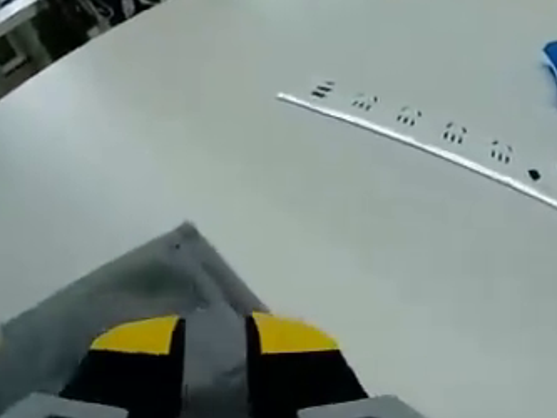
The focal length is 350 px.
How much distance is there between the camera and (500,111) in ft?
0.854

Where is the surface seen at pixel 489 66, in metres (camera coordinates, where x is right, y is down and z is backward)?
(0.231, -0.136, -0.305)

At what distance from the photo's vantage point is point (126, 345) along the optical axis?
7.7 cm

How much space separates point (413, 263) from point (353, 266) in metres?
0.035

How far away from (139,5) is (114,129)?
1946 millimetres

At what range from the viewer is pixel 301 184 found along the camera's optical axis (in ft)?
0.789

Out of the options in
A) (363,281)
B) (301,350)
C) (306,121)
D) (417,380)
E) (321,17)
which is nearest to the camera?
(301,350)

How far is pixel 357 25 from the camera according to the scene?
0.394 m

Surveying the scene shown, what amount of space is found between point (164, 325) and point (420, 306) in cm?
13.7

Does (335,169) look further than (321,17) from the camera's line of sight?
No

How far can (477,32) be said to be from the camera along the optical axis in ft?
1.163

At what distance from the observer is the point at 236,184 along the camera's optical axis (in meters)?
0.247

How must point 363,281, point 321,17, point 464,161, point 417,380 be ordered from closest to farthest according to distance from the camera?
1. point 417,380
2. point 363,281
3. point 464,161
4. point 321,17

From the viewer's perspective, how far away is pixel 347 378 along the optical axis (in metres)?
0.079

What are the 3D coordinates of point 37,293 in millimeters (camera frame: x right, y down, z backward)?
(-162, 66, -200)

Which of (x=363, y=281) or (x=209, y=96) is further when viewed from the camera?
(x=209, y=96)

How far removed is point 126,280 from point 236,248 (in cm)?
7.2

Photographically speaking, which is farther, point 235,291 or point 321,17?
point 321,17

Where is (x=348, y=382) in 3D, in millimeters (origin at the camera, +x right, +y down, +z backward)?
(19, 42, -78)

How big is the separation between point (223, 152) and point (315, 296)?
140 millimetres

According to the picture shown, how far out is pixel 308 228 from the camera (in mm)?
217

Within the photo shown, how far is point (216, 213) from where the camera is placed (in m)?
0.233

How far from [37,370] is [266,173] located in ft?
0.670
